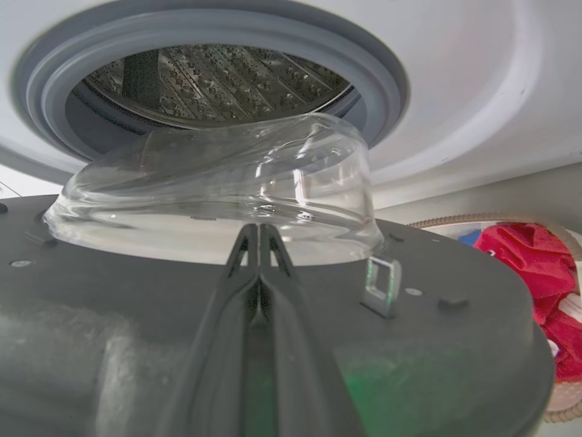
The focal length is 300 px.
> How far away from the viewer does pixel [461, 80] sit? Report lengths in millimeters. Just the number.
221
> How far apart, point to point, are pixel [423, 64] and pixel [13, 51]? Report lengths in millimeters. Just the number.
253
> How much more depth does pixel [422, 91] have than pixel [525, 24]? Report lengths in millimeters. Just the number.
77
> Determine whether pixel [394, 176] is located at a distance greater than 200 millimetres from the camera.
Yes
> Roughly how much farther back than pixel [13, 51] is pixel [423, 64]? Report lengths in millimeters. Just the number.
55
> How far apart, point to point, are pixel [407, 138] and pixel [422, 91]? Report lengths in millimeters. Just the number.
85
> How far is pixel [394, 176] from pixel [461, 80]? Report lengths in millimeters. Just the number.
208
